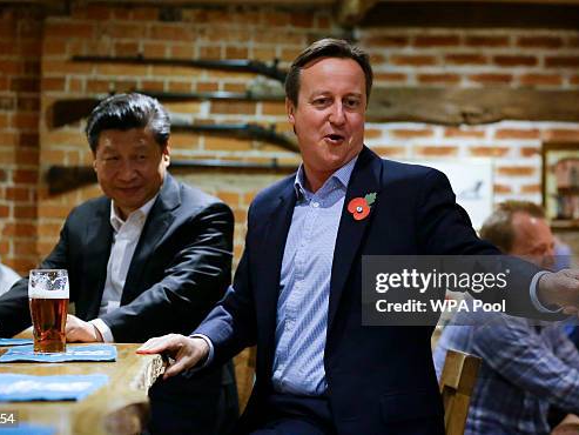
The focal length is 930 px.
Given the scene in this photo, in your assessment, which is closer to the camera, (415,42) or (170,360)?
(170,360)

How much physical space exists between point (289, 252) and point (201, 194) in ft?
2.71

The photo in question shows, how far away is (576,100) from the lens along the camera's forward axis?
4.87m

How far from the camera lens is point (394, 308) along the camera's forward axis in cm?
193

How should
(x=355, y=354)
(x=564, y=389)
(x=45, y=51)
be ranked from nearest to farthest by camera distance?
1. (x=355, y=354)
2. (x=564, y=389)
3. (x=45, y=51)

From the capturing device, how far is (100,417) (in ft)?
4.00

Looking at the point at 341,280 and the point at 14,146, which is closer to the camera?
the point at 341,280

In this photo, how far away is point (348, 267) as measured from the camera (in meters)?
1.93

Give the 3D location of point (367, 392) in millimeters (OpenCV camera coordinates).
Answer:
(157, 353, 1883)

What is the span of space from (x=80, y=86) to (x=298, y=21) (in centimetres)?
117

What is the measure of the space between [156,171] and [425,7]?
251 cm

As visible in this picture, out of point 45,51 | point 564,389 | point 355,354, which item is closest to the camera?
point 355,354

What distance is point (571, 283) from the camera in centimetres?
168

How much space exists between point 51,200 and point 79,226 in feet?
6.62

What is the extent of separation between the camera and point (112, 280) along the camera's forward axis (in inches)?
107

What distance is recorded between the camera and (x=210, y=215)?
2725 mm

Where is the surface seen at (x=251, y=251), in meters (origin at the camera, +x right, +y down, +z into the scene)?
(-0.09, 0.08, 2.16)

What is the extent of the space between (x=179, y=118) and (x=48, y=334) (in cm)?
298

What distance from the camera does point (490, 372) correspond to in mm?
2895

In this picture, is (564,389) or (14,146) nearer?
(564,389)

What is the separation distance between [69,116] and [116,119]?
2127 millimetres

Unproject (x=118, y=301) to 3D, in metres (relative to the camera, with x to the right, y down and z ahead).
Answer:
(-0.50, 0.24, 2.69)

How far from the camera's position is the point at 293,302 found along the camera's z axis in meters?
2.02
